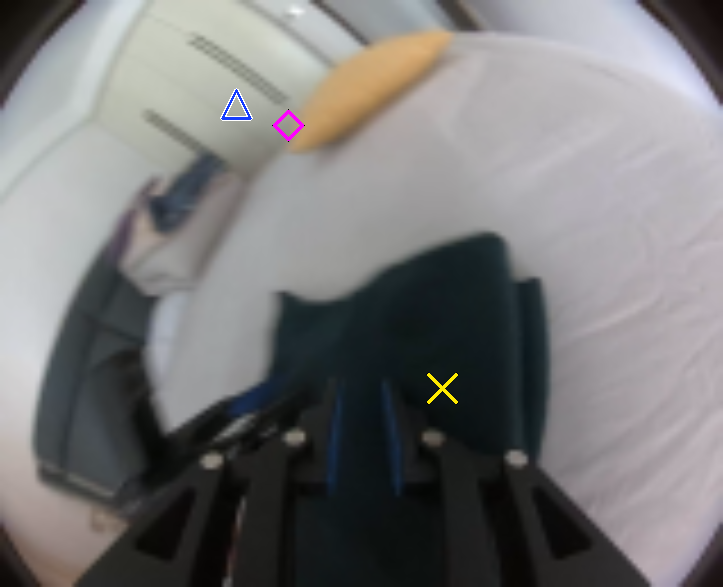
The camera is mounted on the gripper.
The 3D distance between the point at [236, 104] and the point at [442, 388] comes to 225.2 cm.
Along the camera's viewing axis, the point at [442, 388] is 11.5 cm out.
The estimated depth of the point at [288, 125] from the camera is 167.1 cm.
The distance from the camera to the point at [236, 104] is 144.3 cm.
